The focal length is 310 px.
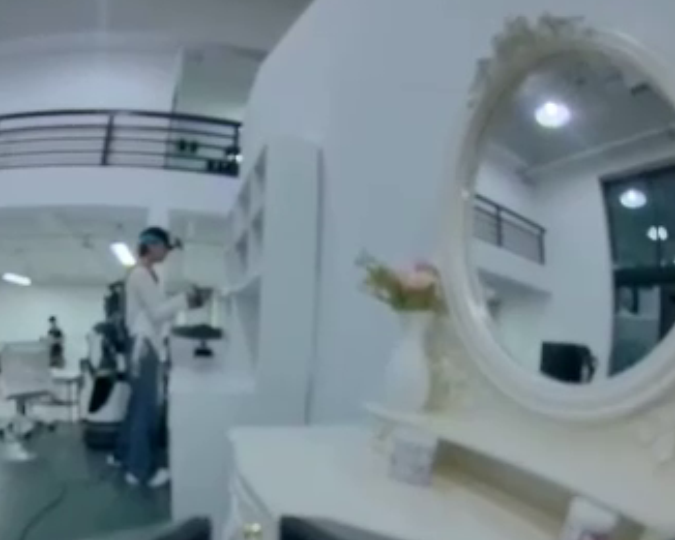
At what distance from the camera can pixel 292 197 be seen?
1391 millimetres

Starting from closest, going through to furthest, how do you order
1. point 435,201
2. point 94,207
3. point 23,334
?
1. point 435,201
2. point 94,207
3. point 23,334

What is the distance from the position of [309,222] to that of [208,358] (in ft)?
4.947

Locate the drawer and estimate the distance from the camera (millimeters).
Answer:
(253, 538), 369 millimeters

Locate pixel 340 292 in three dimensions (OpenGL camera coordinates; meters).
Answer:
(0.013, -0.084, -1.213)

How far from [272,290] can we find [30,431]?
8.600 ft

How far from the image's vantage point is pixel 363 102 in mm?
1234

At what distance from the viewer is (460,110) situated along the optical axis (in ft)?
2.316

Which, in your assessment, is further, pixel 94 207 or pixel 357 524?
pixel 94 207

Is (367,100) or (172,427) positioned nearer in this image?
(172,427)

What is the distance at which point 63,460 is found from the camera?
132.1 centimetres

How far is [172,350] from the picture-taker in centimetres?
214.9

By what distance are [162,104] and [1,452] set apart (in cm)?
414.7

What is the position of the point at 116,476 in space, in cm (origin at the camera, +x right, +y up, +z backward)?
(-133.7, -125.7, -131.6)

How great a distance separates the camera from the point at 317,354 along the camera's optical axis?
129.0 cm

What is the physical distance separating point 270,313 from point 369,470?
33.42 inches

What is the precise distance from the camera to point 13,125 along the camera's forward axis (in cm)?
239.3

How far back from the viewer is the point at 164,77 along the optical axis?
11.738 ft
